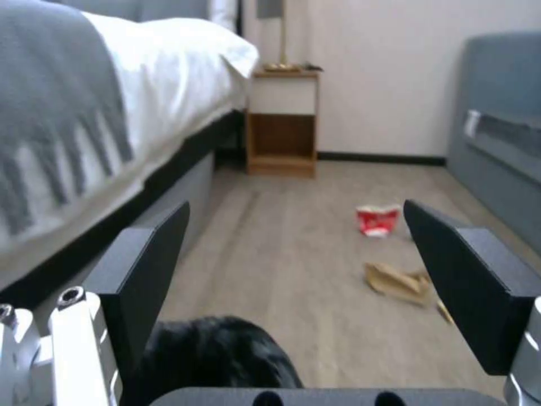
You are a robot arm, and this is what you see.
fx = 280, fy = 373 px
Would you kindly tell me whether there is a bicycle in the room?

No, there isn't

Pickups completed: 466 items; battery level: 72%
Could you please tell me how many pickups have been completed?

466 item pickups have been completed.

how much behind the surface at (67,162) is the surface at (310,250)
Tell me briefly.

That's about 57.5 centimetres.

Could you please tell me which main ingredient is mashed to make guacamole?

Avocado

Where along the depth axis is the spot near (214,356), counting from the camera? Tell me briefly.

Approximately 29.1 centimetres.

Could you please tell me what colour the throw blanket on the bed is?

Grey

For the log: distance between the spot near (214,356) and the surface at (393,225)? Tell me briefly.

My estimate is 98.0 centimetres.

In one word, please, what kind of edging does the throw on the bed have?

Fringed

